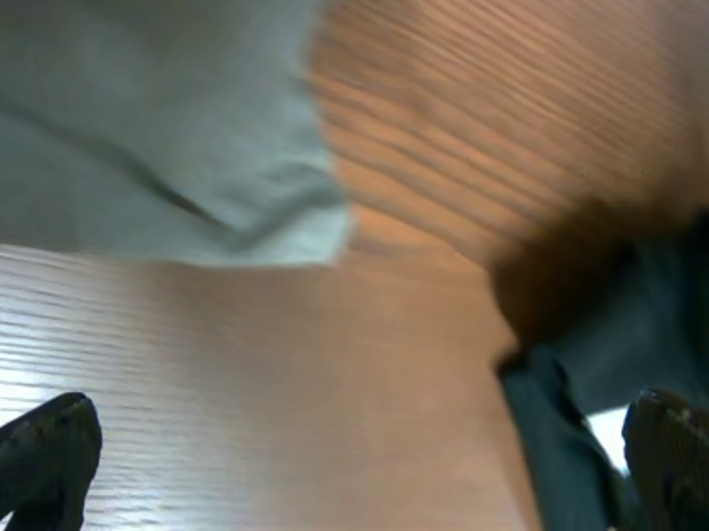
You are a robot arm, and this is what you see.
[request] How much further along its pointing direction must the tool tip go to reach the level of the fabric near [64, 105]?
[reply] 5.1 centimetres.
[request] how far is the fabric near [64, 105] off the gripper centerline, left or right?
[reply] 6.6 centimetres left.
